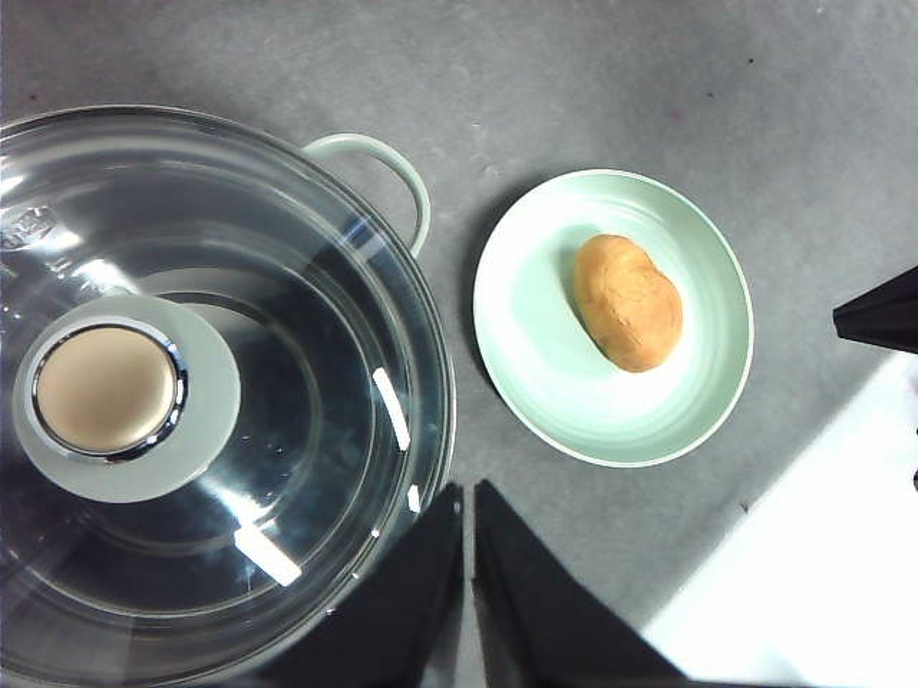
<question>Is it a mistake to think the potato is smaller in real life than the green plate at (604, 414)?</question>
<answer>no</answer>
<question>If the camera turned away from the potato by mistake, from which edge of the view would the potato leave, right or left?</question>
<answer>right</answer>
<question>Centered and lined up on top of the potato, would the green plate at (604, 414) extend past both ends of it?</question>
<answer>yes</answer>
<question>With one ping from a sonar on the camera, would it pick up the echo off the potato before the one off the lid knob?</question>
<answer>no</answer>
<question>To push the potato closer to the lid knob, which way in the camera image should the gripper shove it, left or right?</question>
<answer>left</answer>
